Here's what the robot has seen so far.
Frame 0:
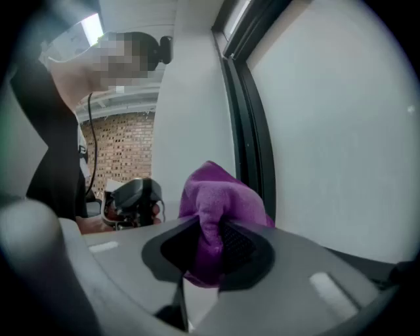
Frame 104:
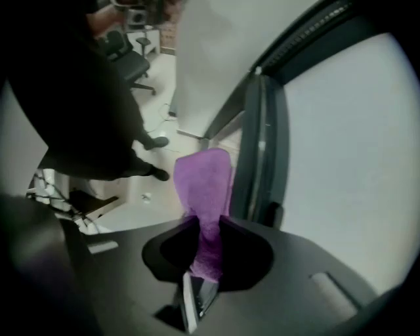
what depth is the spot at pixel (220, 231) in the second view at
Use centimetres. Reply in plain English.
Maybe 9.3 centimetres.
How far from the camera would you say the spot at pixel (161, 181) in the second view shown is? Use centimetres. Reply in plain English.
I'd estimate 112.2 centimetres.
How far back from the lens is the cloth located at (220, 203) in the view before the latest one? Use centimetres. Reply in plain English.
The camera is 9.7 centimetres from the cloth located at (220, 203) in the view before the latest one.
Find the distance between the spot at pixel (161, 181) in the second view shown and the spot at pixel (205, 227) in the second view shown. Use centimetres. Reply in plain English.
About 119.4 centimetres apart.
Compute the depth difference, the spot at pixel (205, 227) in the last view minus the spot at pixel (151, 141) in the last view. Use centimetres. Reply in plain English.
-92.7 centimetres, approximately.
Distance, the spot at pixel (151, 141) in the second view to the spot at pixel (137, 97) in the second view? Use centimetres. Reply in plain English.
Around 102.2 centimetres, point to point.
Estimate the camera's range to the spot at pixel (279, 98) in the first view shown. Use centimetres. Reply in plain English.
About 23.7 centimetres from the camera.
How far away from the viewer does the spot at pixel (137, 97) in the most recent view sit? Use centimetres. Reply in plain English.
Around 121.3 centimetres.
